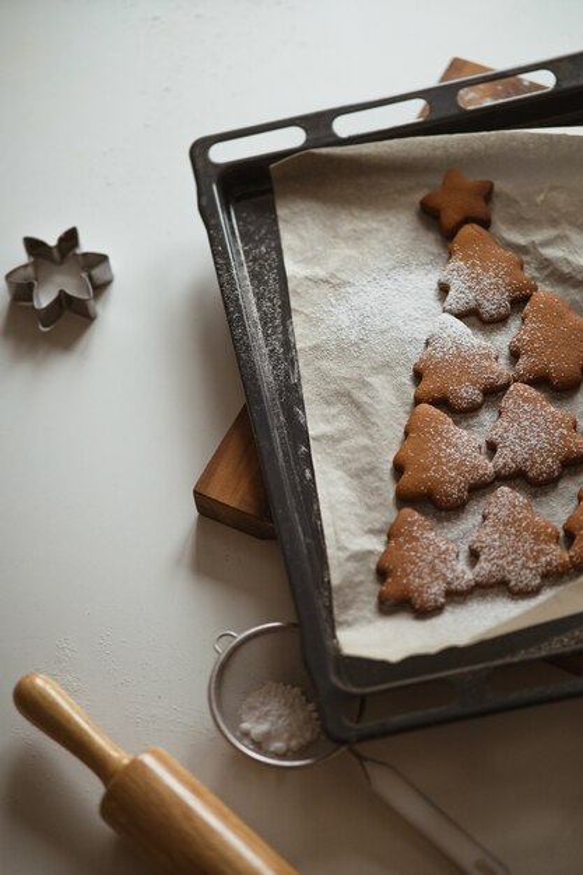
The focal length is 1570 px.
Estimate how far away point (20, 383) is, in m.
1.136
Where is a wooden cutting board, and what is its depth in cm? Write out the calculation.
Position in the image: (236, 447)
Opposite edges: (211, 519), (488, 70)
Span in pixels = √((488 - 211)² + (519 - 70)²) = 528 px
Actual span ≈ 34.7 cm
Depth = focal length · actual span / span in pixels = 1570 · 34.7 / 528 = 103.2 cm
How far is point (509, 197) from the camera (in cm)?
110.9
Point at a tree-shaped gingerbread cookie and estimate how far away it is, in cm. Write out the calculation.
Position in the image: (516, 545)
Opposite edges: (492, 495), (537, 591)
Span in pixels = √((537 - 492)² + (591 - 495)²) = 106 px
Actual span ≈ 6.5 cm
Depth = focal length · actual span / span in pixels = 1570 · 6.5 / 106 = 96.3 cm
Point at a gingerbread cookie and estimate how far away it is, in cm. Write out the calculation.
Position in the image: (439, 460)
Opposite edges: (410, 417), (466, 501)
Span in pixels = √((466 - 410)² + (501 - 417)²) = 101 px
Actual span ≈ 6.4 cm
Depth = focal length · actual span / span in pixels = 1570 · 6.4 / 101 = 99.5 cm
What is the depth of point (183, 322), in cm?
114.9
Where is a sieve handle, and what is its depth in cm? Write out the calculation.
Position in the image: (431, 821)
Opposite edges: (355, 755), (509, 874)
Span in pixels = √((509 - 355)² + (874 - 755)²) = 195 px
Actual span ≈ 11.4 cm
Depth = focal length · actual span / span in pixels = 1570 · 11.4 / 195 = 91.8 cm
